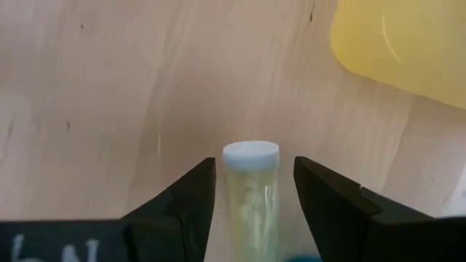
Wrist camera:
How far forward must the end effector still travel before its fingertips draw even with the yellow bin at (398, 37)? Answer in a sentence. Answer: The approach-axis offset between the TCP and the yellow bin at (398, 37) is 4.1 centimeters.
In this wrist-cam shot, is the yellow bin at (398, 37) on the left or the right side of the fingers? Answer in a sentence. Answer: The side of the gripper that the yellow bin at (398, 37) is on is the right.
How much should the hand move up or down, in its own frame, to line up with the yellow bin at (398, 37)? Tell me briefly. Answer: It's 5.9 centimeters up in the gripper's frame.
